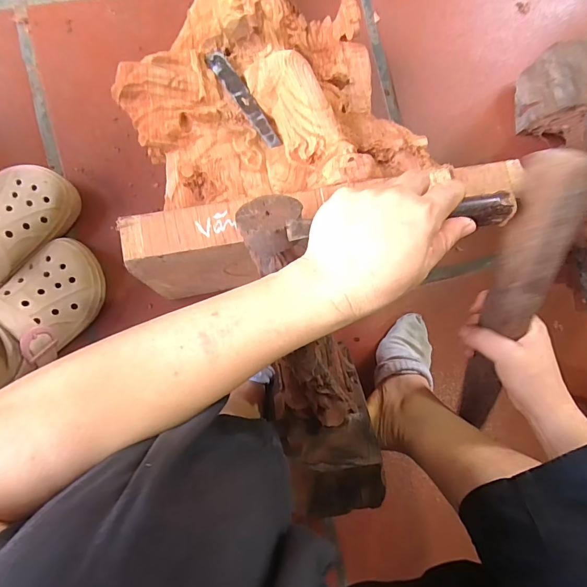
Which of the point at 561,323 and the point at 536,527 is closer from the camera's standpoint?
the point at 536,527

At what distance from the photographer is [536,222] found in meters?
0.295

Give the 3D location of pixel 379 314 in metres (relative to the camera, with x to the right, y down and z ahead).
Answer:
(0.136, 0.032, 0.596)

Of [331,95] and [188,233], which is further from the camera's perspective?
[331,95]

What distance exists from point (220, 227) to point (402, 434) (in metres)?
0.302

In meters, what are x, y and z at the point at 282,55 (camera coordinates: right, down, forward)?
(-0.011, -0.245, 0.391)

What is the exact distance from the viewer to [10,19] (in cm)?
52.9

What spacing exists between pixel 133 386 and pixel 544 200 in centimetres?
30.7

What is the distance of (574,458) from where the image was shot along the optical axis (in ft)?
0.902

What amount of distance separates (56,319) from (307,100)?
39.7 cm

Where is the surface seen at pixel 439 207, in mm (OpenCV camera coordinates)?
(94, -55, 243)

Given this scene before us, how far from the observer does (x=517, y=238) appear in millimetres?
316

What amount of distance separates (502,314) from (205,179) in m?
0.325

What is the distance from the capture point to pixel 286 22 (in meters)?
0.490

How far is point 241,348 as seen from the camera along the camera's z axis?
0.700 feet

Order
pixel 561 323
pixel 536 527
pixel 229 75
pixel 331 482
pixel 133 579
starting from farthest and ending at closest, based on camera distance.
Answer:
pixel 561 323, pixel 229 75, pixel 331 482, pixel 536 527, pixel 133 579

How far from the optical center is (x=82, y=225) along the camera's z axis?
52.9 centimetres

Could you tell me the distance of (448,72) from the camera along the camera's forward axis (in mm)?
635

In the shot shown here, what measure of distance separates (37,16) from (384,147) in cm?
52.9

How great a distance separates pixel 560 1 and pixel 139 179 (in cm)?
77.9

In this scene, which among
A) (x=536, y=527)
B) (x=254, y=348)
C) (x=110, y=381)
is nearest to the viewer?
(x=110, y=381)

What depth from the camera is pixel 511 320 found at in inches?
13.72

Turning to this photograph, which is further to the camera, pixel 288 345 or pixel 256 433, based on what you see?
pixel 256 433
